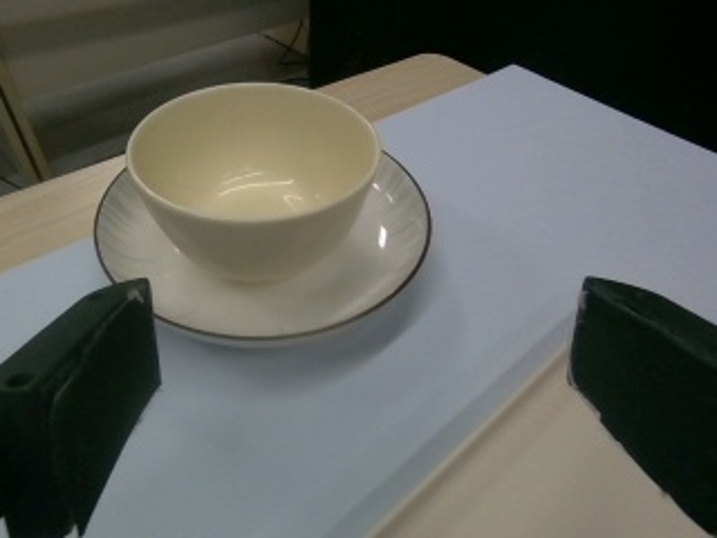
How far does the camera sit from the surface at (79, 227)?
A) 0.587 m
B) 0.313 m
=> B
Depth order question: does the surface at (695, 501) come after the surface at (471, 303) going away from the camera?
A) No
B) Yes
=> A
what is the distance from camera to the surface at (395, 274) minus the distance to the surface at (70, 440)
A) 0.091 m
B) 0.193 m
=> B
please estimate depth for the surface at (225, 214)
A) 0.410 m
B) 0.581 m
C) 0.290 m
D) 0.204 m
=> C
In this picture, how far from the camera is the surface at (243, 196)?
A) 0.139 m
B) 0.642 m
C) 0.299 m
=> C
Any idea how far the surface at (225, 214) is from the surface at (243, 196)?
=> 0.018 m
